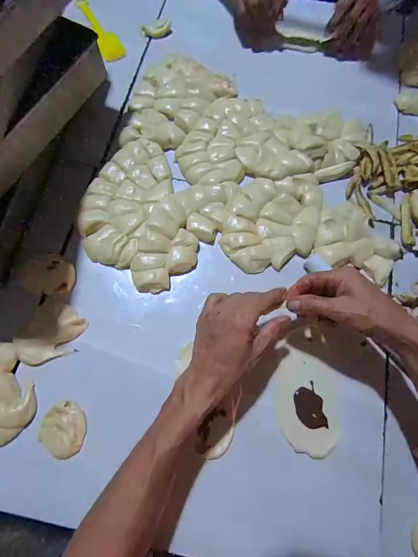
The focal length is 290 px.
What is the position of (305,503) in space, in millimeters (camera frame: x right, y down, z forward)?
(126, 293, 375)

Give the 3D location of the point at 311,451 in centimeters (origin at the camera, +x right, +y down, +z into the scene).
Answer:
(13.2, 22.4, 37.3)

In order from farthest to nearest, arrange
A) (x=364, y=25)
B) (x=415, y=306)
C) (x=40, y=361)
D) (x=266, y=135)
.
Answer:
(x=364, y=25)
(x=266, y=135)
(x=415, y=306)
(x=40, y=361)

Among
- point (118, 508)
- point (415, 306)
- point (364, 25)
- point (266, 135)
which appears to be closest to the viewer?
point (118, 508)

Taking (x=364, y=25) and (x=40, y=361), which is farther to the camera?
(x=364, y=25)

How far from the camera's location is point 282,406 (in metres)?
0.393

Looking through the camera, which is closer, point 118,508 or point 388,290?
point 118,508

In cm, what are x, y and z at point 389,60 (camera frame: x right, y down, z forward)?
(36.6, -44.4, 58.6)

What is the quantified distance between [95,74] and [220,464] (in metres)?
0.598

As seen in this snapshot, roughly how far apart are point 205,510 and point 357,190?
1.710 ft

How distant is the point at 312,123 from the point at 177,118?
0.781 feet

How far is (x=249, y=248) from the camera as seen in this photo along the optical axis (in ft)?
1.442

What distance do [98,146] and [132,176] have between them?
98mm

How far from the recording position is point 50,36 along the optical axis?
36.1 cm

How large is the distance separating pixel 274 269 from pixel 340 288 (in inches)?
5.20

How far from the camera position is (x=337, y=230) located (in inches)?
17.64

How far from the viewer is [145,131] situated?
1.632 ft

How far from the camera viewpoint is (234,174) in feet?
1.566

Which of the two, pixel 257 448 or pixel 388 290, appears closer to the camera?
pixel 257 448

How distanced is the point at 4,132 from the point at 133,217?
0.182 metres

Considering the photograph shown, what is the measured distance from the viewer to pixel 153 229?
1.398ft

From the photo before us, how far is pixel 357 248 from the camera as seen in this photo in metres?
0.439

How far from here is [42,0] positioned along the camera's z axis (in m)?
0.333
